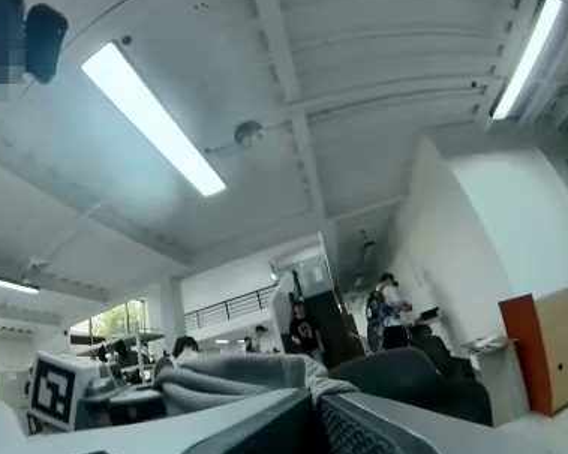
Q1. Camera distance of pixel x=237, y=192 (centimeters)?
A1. Around 252.7 cm.

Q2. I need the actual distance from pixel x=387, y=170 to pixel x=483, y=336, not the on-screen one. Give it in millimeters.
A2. About 2268 mm, straight-line.

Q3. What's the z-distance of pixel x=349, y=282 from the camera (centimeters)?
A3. Maybe 484.4 cm.

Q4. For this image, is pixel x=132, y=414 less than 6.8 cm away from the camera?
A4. no

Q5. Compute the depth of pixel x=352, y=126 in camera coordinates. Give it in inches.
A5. Maybe 81.9 in.

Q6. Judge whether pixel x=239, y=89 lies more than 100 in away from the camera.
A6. no

